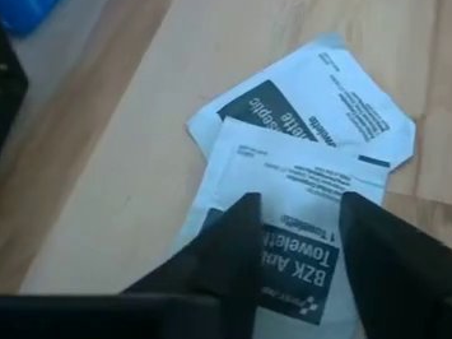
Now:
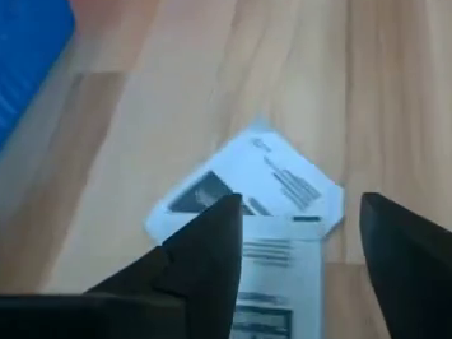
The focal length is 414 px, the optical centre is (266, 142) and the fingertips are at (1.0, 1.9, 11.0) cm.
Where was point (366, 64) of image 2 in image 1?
out of view
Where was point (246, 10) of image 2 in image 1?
out of view
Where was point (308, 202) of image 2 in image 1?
[375, 133]
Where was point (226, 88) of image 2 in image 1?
out of view
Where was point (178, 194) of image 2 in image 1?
[230, 100]
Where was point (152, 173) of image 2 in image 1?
[202, 73]
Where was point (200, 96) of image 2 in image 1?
out of view
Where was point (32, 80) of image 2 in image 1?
out of view
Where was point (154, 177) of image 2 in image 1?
[206, 77]
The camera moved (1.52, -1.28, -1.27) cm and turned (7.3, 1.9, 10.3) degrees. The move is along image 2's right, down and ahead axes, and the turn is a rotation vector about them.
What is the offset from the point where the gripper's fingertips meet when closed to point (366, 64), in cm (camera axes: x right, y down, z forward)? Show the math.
Same point in image 1: out of view, so can't triangulate
Estimated depth ~ 16.6 cm
Right of the camera = (x - centre x) * depth / focal length = (366 - 266) * 16.6 / 414 = 4.0 cm
Down from the camera = (y - centre y) * depth / focal length = (64 - 142) * 16.6 / 414 = -3.1 cm
From the fingertips = (right, down, depth) - fingertips = (4.0, -3.1, 16.6) - (1.0, 1.9, 11.0) = (3.0, -5.0, 5.6) cm
If I closed now, would that point be between the fingertips? no
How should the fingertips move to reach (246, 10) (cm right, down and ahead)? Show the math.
Same point in image 1: out of view, so can't triangulate
Estimated depth ~ 20.1 cm
Right of the camera = (x - centre x) * depth / focal length = (246 - 266) * 20.1 / 414 = -1.0 cm
Down from the camera = (y - centre y) * depth / focal length = (10 - 142) * 20.1 / 414 = -6.4 cm
From the fingertips = (right, down, depth) - fingertips = (-1.0, -6.4, 20.1) - (1.0, 1.9, 11.0) = (-2.0, -8.3, 9.1) cm
If I closed now, would that point be between the fingertips? no
